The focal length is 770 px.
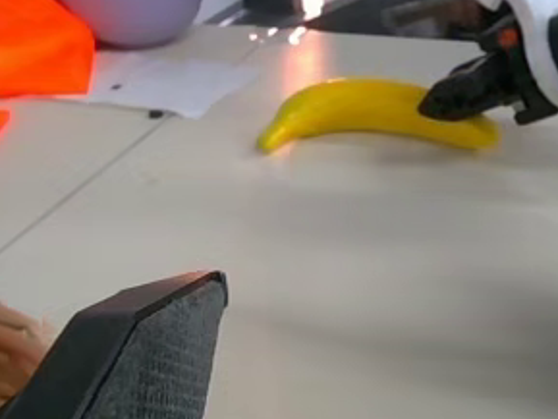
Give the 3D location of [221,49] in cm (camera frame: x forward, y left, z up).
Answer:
(72.3, 5.0, 14.5)

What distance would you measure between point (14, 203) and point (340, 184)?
0.613ft

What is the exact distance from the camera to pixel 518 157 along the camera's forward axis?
483 millimetres

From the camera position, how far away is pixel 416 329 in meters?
0.332

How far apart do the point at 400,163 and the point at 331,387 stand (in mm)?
213

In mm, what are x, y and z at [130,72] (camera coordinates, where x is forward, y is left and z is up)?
(670, 120, 113)

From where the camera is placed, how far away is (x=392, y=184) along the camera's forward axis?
45.9 cm

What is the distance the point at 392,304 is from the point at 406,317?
12mm

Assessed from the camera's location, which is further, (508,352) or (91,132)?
(91,132)

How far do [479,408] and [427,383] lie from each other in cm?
2.5

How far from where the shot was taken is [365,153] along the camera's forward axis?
0.502 metres

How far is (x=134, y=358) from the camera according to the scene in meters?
0.076

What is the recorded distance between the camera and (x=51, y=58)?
0.660 metres

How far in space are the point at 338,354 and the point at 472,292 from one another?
0.076m

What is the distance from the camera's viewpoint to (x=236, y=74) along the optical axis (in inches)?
25.90

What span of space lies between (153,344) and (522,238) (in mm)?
343

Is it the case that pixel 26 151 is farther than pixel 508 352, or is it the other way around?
pixel 26 151

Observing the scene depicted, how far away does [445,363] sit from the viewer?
12.19 inches

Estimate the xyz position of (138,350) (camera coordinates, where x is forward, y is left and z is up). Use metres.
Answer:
(0.077, 0.013, -0.014)

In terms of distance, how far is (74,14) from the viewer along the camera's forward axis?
70.6 cm
